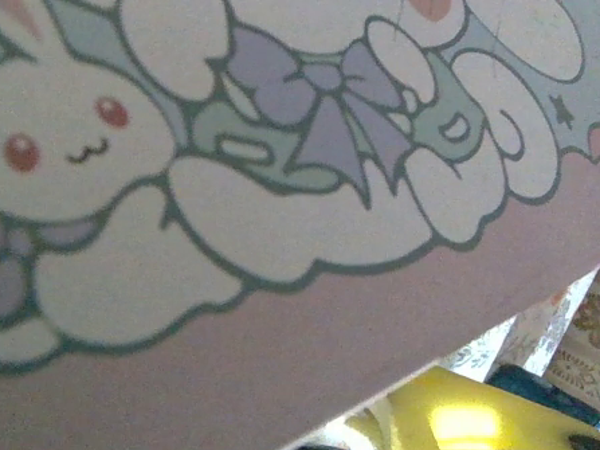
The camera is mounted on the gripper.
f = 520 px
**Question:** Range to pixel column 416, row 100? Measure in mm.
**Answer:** about 67 mm

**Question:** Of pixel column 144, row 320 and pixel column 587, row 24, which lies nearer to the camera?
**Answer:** pixel column 144, row 320

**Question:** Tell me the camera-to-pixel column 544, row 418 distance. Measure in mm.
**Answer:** about 66 mm

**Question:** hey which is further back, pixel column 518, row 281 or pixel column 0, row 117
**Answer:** pixel column 518, row 281

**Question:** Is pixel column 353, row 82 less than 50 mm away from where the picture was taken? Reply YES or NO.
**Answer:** NO

